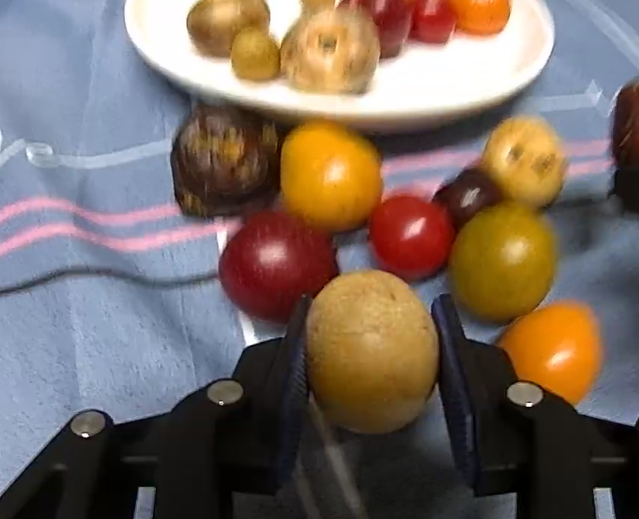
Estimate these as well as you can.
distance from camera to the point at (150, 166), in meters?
0.195 m
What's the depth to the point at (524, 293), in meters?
0.137 m
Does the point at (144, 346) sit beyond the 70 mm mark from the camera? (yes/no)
Yes
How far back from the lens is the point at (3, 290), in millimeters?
156 mm
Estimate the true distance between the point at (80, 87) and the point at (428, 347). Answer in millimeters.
228 mm
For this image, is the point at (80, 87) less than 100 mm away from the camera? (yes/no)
No
